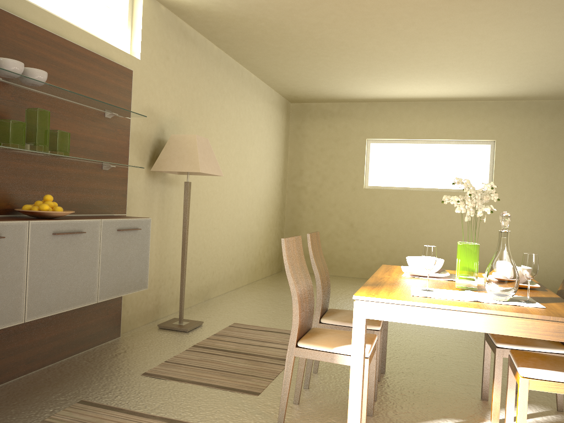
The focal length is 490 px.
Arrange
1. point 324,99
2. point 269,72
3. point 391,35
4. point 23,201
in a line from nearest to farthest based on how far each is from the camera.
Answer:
point 23,201
point 391,35
point 269,72
point 324,99

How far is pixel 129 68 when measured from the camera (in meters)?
4.13

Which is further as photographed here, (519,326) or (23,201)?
(23,201)

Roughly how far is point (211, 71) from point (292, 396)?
385 centimetres

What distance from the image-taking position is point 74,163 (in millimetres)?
3499

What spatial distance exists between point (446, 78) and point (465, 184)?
4.39 metres

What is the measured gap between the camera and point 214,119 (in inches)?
226

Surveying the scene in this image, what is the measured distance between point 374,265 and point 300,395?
548 centimetres

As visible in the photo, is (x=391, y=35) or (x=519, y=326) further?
(x=391, y=35)

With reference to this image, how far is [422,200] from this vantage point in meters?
8.02

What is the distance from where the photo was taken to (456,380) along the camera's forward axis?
11.5 ft

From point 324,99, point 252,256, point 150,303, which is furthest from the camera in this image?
point 324,99

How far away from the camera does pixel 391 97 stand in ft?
25.8

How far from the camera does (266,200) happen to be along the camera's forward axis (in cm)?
771

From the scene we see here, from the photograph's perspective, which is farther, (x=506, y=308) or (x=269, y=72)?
(x=269, y=72)

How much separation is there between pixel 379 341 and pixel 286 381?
726mm

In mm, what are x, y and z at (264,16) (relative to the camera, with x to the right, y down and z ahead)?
(-172, -1878, 4698)

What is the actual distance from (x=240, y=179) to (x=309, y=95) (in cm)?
226

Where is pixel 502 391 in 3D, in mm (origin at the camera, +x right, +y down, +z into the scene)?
(1510, 1231, 3343)

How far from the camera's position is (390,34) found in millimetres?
5010

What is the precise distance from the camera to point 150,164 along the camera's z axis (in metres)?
4.51

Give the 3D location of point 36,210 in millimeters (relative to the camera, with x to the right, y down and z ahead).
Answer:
(-1454, -5, 2893)

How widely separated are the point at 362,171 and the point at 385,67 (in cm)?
240
